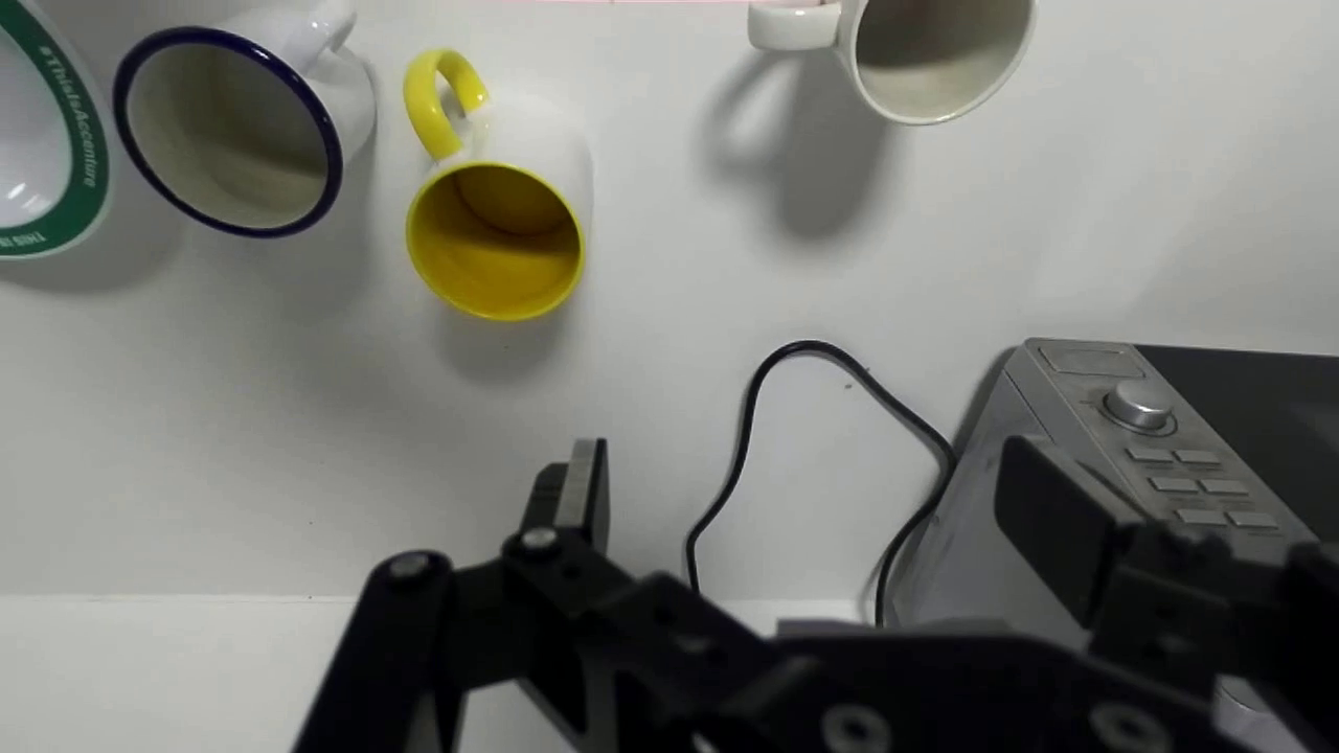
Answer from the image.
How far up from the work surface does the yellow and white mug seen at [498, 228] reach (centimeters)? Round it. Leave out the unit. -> 10
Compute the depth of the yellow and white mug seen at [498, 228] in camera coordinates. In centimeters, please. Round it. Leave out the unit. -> 42
